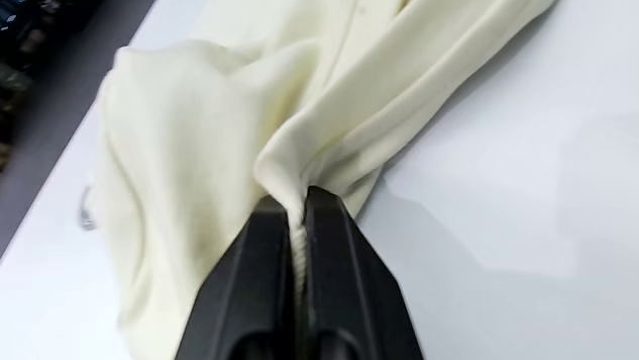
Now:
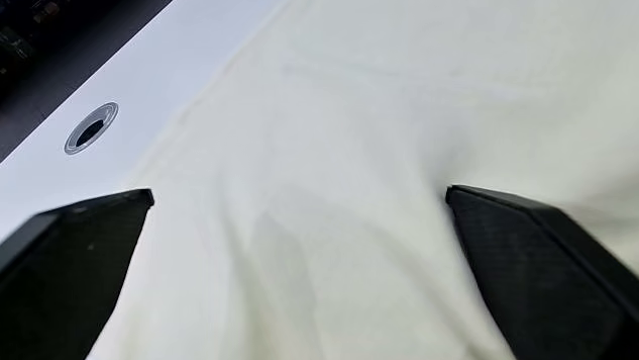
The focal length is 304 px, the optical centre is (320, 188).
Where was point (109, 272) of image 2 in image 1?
on the gripper
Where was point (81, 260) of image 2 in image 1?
on the gripper
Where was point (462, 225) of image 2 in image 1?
on the gripper
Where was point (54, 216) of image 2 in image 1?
on the gripper
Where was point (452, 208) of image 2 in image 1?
on the gripper
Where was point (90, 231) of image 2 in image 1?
on the gripper
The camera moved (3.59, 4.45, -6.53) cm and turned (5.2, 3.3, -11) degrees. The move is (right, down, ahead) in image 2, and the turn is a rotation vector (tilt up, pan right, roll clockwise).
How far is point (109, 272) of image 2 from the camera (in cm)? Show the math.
In image 1: it moves with the camera, so can't triangulate
Depth by eye ≈ 7.7 cm
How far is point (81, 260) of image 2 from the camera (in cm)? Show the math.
In image 1: it moves with the camera, so can't triangulate
Depth by eye ≈ 6.7 cm
